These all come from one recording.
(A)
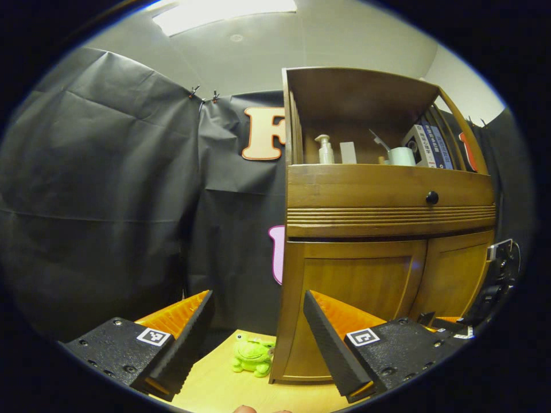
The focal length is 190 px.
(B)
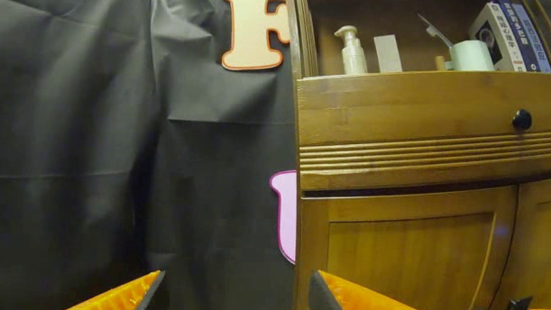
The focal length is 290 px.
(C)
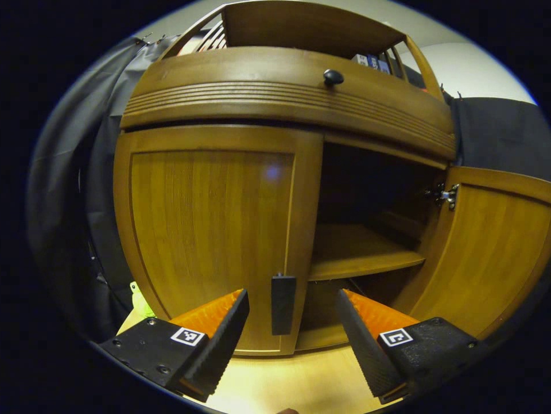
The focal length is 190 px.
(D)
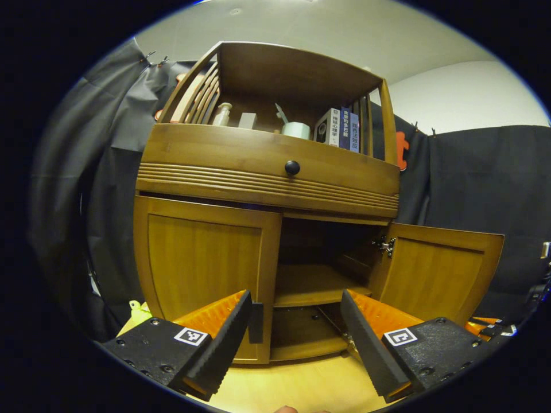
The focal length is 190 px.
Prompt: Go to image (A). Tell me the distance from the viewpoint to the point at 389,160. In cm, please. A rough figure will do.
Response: It's 46 centimetres away.

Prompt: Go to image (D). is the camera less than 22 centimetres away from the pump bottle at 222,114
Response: no

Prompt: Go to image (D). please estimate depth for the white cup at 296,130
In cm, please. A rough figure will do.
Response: Roughly 45 centimetres from the viewpoint.

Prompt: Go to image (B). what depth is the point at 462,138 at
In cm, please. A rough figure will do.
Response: Maybe 29 centimetres.

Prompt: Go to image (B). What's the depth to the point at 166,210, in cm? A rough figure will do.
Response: Maybe 65 centimetres.

